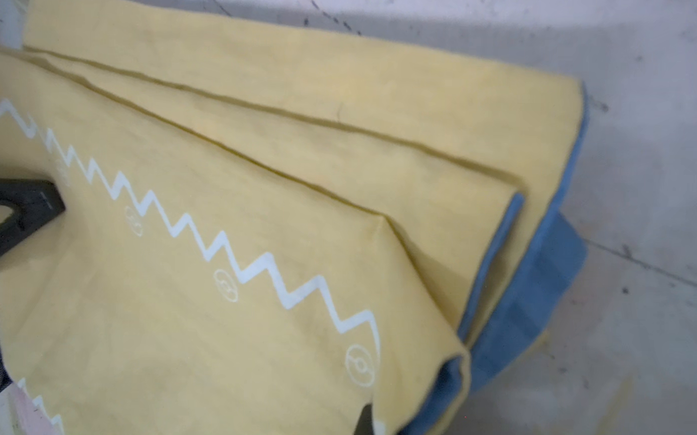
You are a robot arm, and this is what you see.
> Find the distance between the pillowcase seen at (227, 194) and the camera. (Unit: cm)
Its depth is about 11.1 cm.
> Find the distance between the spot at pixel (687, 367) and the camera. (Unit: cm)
Its depth is about 6.3 cm.
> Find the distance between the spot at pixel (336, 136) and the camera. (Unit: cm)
Its depth is about 9.1 cm.
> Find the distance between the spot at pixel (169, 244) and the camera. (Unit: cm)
Its depth is about 13.2 cm.
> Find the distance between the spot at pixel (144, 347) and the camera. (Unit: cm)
Its depth is about 15.4 cm.
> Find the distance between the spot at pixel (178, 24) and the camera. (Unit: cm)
Its depth is about 12.4 cm.
